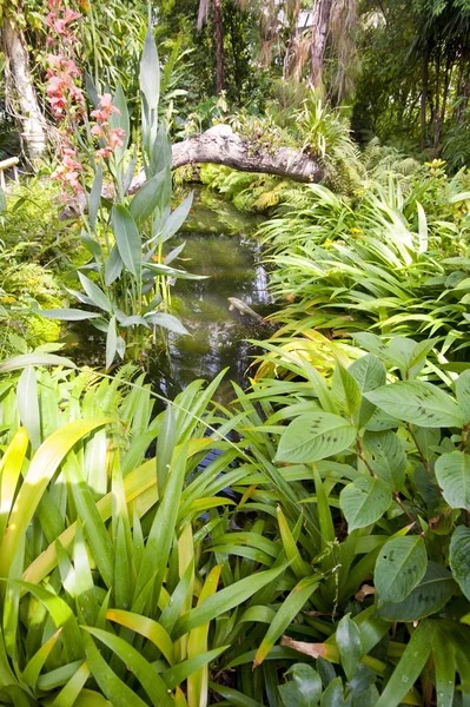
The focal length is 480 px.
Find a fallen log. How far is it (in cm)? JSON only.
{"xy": [240, 157], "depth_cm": 488.2}
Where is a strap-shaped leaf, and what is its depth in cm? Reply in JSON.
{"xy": [150, 72], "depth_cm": 222.8}
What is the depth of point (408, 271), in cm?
269.7
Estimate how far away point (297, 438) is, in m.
1.07
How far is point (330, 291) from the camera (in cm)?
292.7
